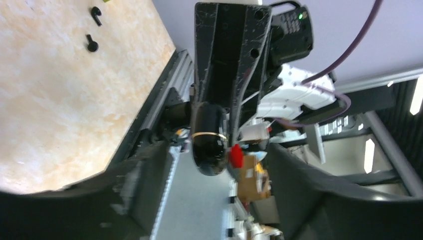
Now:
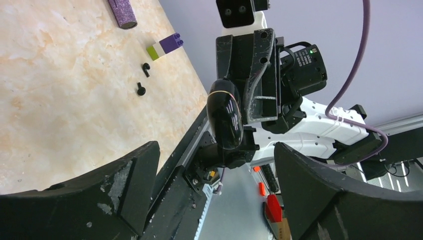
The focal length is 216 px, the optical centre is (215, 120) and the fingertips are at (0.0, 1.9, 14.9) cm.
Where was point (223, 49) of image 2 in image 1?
[204, 23]
